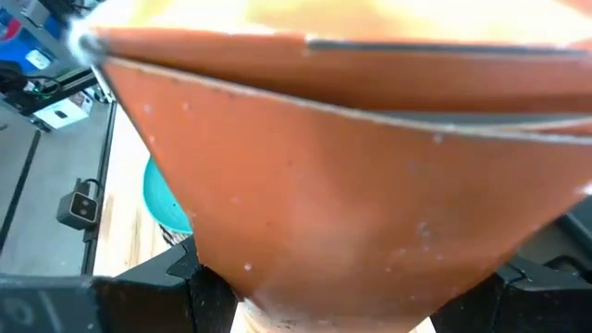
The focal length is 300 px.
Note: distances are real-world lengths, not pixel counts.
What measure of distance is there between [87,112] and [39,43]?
67.6 cm

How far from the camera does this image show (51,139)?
2777 millimetres

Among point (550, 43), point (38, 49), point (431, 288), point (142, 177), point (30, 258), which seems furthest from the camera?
point (38, 49)

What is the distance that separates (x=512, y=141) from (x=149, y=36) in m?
0.059

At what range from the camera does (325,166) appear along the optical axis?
0.052 metres

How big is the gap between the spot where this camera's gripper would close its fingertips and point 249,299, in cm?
3.9

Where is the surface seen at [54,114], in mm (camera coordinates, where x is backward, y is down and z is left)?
(-2831, -521, 2364)

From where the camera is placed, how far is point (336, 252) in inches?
2.56

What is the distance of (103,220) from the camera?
50.2cm

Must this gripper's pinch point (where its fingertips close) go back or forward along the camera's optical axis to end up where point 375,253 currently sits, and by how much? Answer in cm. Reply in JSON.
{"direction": "back", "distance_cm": 4.5}

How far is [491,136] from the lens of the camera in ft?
0.151

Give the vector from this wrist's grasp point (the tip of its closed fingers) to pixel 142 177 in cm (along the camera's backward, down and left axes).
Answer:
(-42.4, -0.3, 29.4)

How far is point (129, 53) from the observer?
0.150 feet

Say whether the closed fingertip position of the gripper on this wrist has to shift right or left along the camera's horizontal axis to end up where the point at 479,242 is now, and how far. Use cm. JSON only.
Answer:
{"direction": "right", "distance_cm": 2.5}

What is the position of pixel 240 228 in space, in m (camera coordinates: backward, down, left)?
(-0.064, 0.013, 0.013)

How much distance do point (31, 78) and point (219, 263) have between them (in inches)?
39.81

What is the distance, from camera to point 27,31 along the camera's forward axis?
2.336 meters

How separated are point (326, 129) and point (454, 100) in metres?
0.020

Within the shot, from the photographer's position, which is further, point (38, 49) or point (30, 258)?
point (38, 49)

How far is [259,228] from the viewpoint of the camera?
6.3 cm

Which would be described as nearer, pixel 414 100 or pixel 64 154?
pixel 414 100

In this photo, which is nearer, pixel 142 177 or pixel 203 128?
pixel 203 128

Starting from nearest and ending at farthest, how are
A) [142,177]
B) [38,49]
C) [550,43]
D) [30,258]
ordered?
[550,43] < [142,177] < [30,258] < [38,49]

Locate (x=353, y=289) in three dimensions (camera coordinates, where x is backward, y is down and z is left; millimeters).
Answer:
(-74, 30, -13)

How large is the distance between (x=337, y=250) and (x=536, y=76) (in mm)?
46

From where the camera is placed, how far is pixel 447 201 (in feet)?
0.174

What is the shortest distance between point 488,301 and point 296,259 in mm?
44
